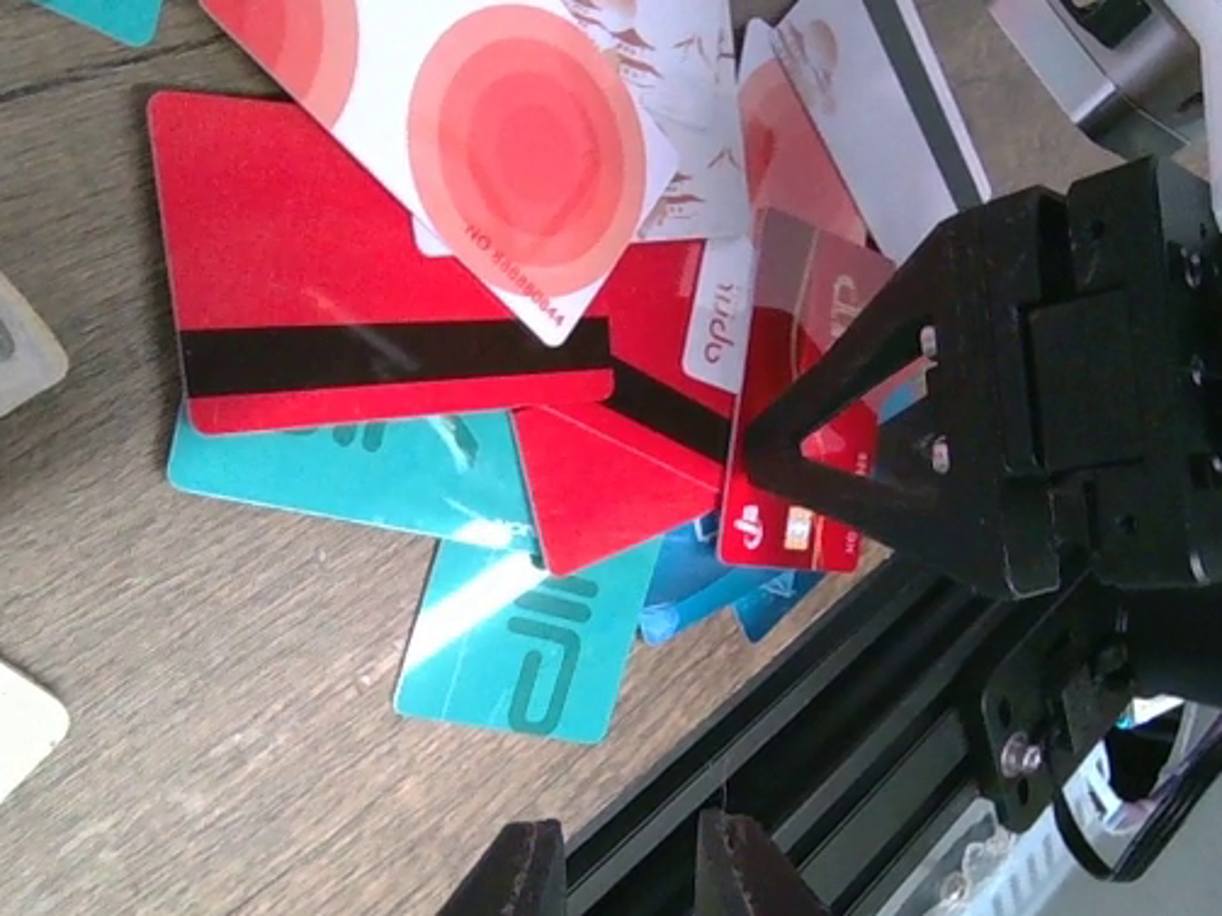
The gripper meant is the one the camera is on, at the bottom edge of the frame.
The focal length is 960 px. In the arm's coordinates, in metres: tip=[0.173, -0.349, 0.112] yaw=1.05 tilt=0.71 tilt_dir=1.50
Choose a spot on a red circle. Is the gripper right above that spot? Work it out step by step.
Red circle: at (523, 120)
Going straight down, the gripper lands at: (291, 653)
Error right in the image ≈ 0.048 m
Error up in the image ≈ 0.099 m
Image right, in the arm's axes = (cos(yaw), sin(yaw)) = (cos(1.05), sin(1.05)) = (0.498, 0.867)
Image up, in the arm's axes = (-sin(yaw), cos(yaw)) = (-0.867, 0.498)
Move = error right · image right + error up · image up = 0.048 · (0.498, 0.867) + 0.099 · (-0.867, 0.498) = (-0.062, 0.091) m
Goal = tip + move = (0.173, -0.349) + (-0.062, 0.091) = (0.111, -0.258) m
Distance to move = √((-0.062)² + 0.091²) = 0.110 m
Lined up (within 0.02 m)? 0.110 ≥ 0.02, so no
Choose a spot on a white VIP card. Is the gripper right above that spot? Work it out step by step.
White VIP card: at (436, 57)
Going straight down, the gripper lands at: (291, 653)
Error right in the image ≈ 0.029 m
Error up in the image ≈ 0.108 m
Image right, in the arm's axes = (cos(yaw), sin(yaw)) = (cos(1.05), sin(1.05)) = (0.498, 0.867)
Image up, in the arm's axes = (-sin(yaw), cos(yaw)) = (-0.867, 0.498)
Move = error right · image right + error up · image up = 0.029 · (0.498, 0.867) + 0.108 · (-0.867, 0.498) = (-0.079, 0.079) m
Goal = tip + move = (0.173, -0.349) + (-0.079, 0.079) = (0.094, -0.270) m
Distance to move = √((-0.079)² + 0.079²) = 0.112 m
Lined up (within 0.02 m)? 0.112 ≥ 0.02, so no
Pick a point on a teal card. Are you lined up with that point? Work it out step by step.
Teal card: at (516, 647)
Going straight down, the gripper lands at: (291, 653)
Error right in the image ≈ 0.047 m
Error up in the image ≈ -0.008 m
Image right, in the arm's axes = (cos(yaw), sin(yaw)) = (cos(1.05), sin(1.05)) = (0.498, 0.867)
Image up, in the arm's axes = (-sin(yaw), cos(yaw)) = (-0.867, 0.498)
Move = error right · image right + error up · image up = 0.047 · (0.498, 0.867) + (-0.008) · (-0.867, 0.498) = (0.030, 0.037) m
Goal = tip + move = (0.173, -0.349) + (0.030, 0.037) = (0.203, -0.312) m
Distance to move = √(0.030² + 0.037²) = 0.048 m
Lined up (within 0.02 m)? 0.048 ≥ 0.02, so no
